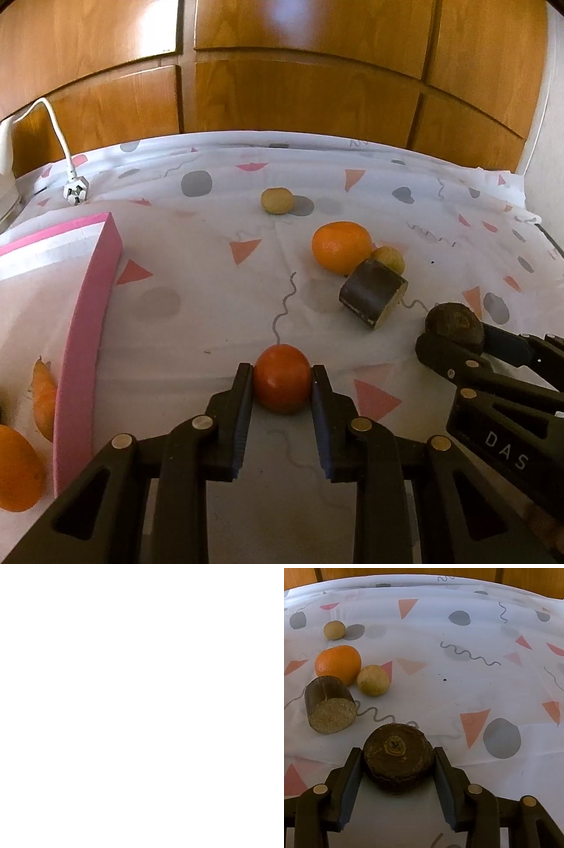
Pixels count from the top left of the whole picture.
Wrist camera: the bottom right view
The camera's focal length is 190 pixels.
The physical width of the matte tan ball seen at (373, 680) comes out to 27 mm.
